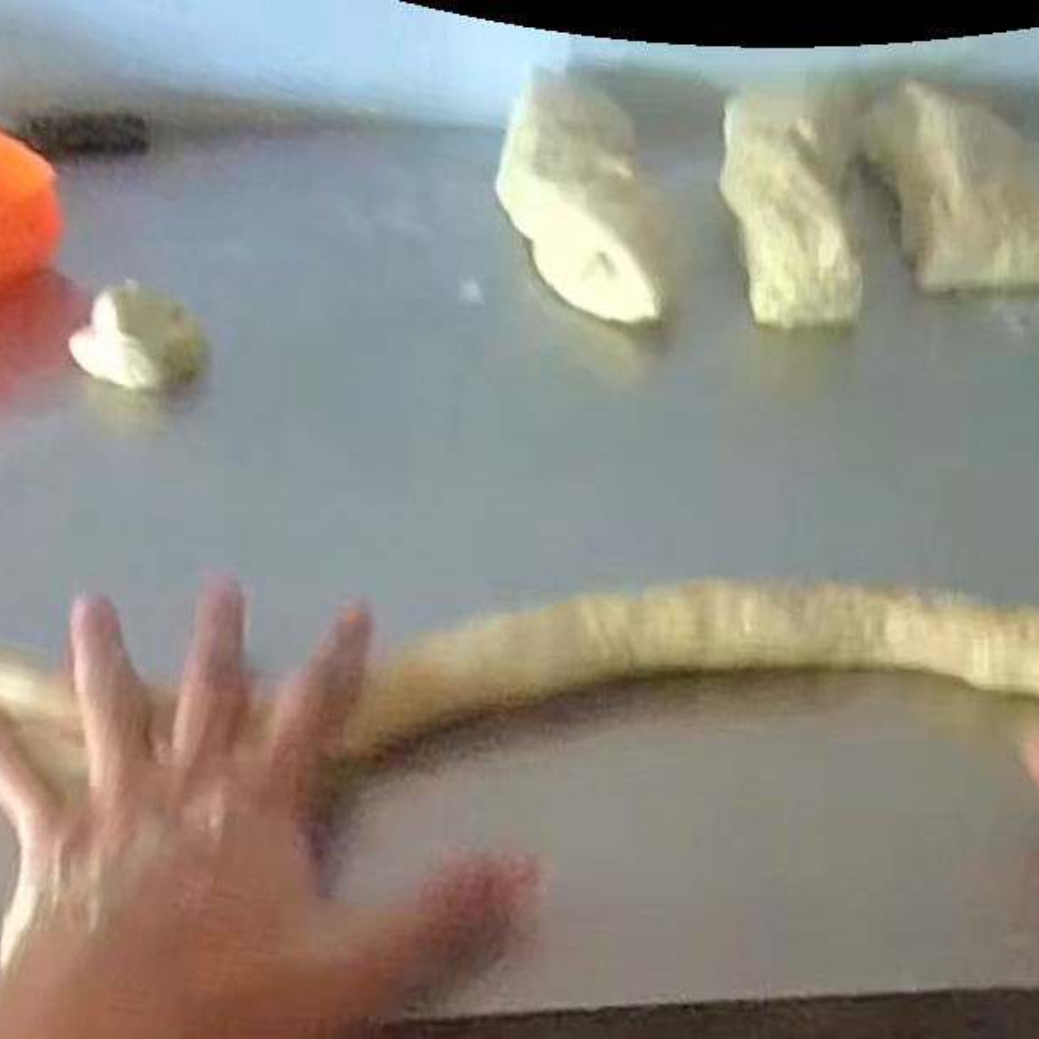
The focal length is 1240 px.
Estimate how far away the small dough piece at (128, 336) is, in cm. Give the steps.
Edges: (67, 342), (206, 342)
Actual size ≈ 6.8 cm
Size in pixels = 206 - 67 = 139 px
Distance from the camera = focal length × actual size / size in pixels = 1240 × 6.8 / 139 = 60.7 cm
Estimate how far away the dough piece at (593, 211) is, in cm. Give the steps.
Edges: (537, 66), (618, 323)
Actual size ≈ 15.2 cm
Size in pixels = √((618 - 537)² + (323 - 66)²) = 269 px
Distance from the camera = focal length × actual size / size in pixels = 1240 × 15.2 / 269 = 70.1 cm
